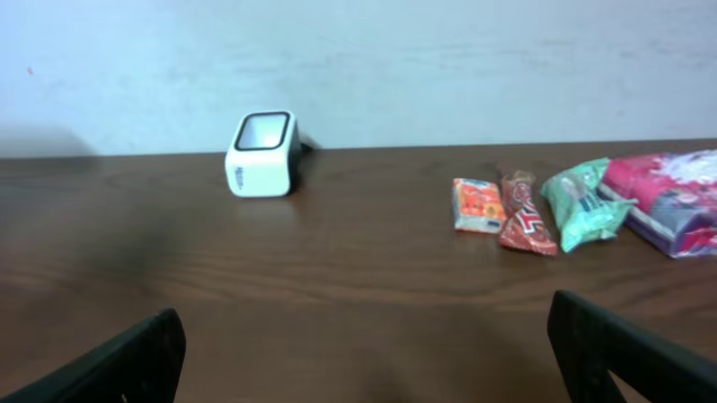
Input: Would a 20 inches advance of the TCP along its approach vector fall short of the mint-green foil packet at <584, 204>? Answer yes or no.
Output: No
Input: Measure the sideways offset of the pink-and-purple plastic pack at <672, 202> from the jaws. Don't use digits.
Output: Right by eleven inches
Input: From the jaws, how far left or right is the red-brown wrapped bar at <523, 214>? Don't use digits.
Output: Right by seven inches
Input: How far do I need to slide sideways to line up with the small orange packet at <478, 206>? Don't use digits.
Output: Right by five inches
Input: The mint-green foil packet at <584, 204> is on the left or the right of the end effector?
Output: Right
